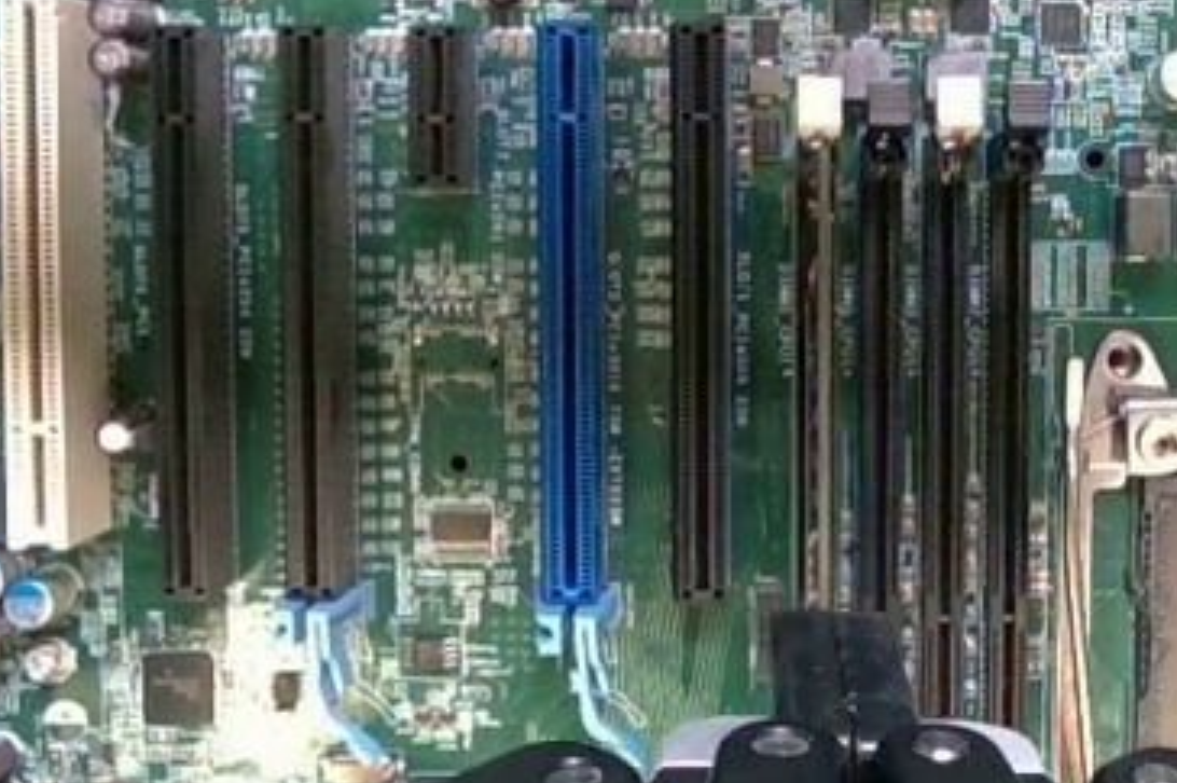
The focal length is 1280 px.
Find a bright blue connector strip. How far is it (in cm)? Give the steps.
Position in the image: (570, 46)
Edge pixels: (570, 21), (570, 609)
Size in the image = 609 - 21 = 588 px
Real size ≈ 9.1 cm
Distance from the camera = focal length × real size / size in the image = 1280 × 9.1 / 588 = 19.8 cm
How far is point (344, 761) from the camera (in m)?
0.206
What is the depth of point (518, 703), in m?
0.207
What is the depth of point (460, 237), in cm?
20.4
